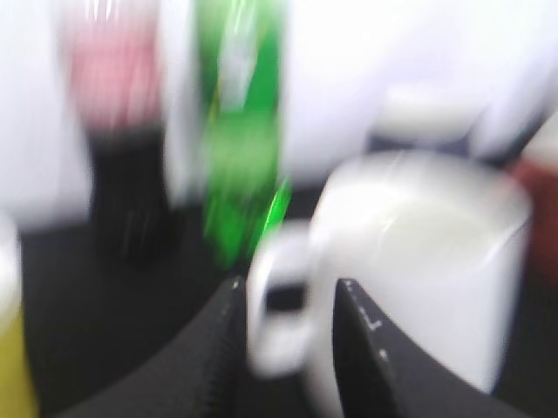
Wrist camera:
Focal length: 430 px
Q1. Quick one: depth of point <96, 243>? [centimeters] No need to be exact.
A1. Approximately 31 cm

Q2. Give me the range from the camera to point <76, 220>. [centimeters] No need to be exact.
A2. Approximately 34 cm

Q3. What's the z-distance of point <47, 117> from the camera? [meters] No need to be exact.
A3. Approximately 0.37 m

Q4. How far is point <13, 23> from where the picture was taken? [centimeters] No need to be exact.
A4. Approximately 35 cm

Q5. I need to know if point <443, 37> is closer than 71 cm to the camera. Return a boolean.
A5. True

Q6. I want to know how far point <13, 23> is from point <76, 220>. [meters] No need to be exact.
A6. Approximately 0.17 m

